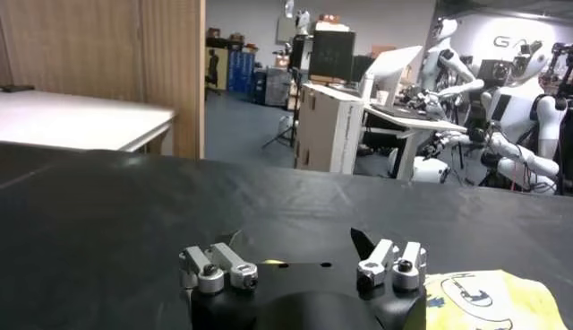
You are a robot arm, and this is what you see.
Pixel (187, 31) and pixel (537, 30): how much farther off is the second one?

457.5 cm

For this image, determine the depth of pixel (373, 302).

14.6 cm

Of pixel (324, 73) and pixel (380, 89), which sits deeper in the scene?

Pixel (380, 89)

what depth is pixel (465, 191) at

63.0 cm

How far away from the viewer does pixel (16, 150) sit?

55.0 cm

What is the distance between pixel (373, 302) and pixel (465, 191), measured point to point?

59.3 cm

